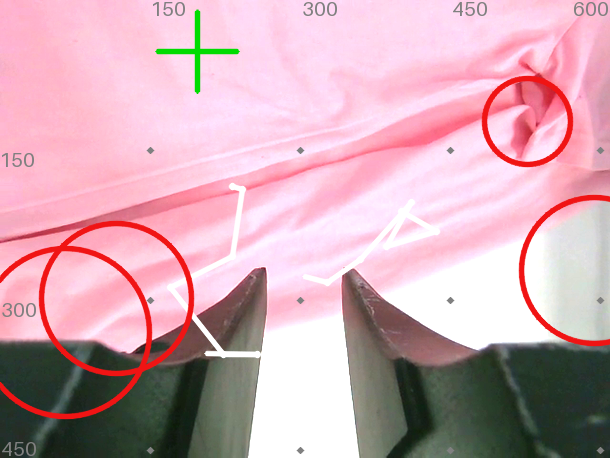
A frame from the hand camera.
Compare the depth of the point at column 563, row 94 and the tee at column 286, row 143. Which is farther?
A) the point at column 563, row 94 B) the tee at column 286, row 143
A
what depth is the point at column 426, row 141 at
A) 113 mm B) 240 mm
B
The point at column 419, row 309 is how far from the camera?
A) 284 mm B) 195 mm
A
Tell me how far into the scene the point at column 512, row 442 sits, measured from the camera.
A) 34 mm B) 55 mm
A
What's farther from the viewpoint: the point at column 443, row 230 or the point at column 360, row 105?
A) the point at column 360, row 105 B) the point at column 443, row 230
B
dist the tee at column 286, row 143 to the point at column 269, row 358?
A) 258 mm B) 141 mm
B
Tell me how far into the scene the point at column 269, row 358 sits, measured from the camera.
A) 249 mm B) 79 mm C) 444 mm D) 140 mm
A
